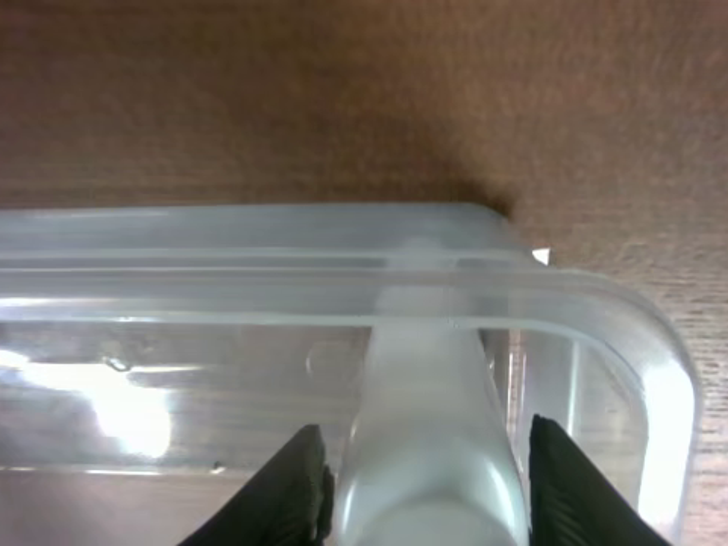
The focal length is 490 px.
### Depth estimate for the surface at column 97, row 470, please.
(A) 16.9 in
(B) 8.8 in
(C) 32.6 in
B

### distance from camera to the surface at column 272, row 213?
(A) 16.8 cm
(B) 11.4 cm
A

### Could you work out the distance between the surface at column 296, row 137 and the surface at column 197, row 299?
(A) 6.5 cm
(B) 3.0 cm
A

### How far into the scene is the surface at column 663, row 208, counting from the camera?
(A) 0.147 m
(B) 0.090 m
A

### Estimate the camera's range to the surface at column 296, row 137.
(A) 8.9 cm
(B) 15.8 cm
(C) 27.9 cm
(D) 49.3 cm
B

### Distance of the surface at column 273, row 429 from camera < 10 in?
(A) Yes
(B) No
A

